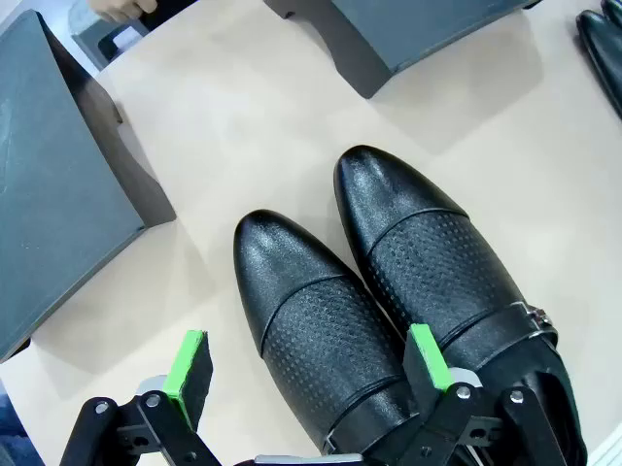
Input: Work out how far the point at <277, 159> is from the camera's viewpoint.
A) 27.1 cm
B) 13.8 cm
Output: A) 27.1 cm
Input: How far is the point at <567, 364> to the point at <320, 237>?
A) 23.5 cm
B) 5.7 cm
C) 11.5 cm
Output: A) 23.5 cm
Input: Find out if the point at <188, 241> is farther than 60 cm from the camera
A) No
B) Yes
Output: A) No
